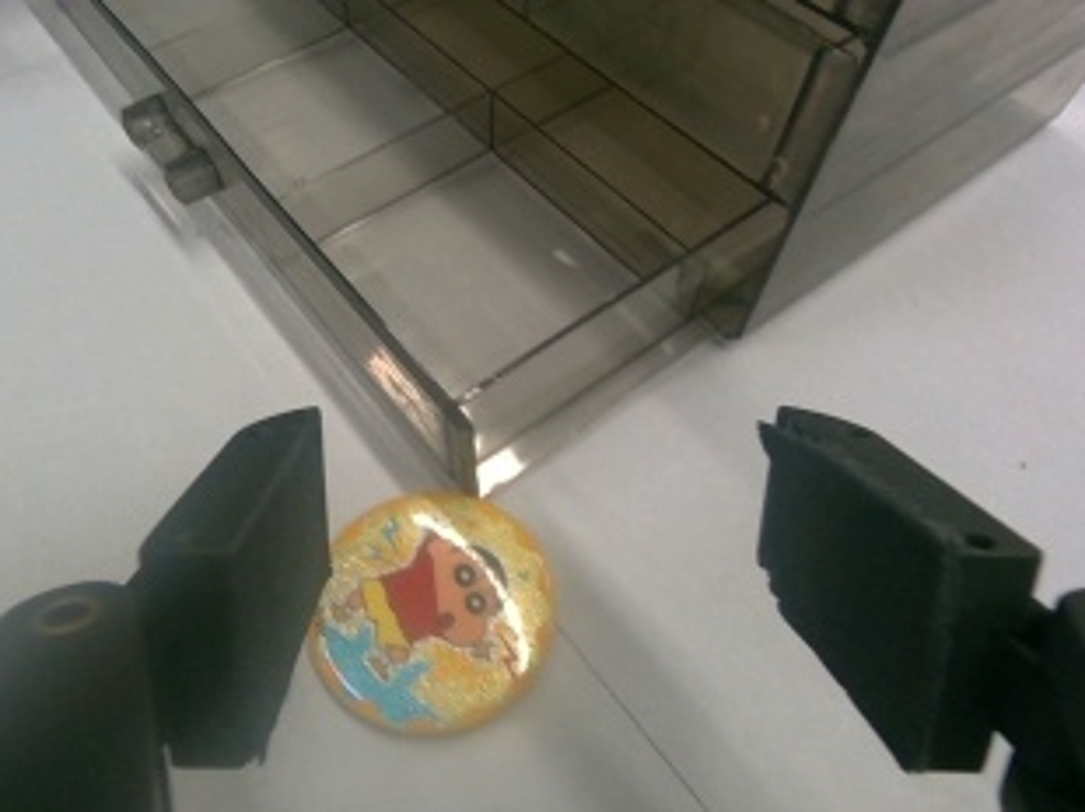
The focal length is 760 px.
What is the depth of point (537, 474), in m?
0.154
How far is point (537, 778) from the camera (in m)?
0.125
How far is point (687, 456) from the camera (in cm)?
15.6
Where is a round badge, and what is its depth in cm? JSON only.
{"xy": [435, 621], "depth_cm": 13.1}
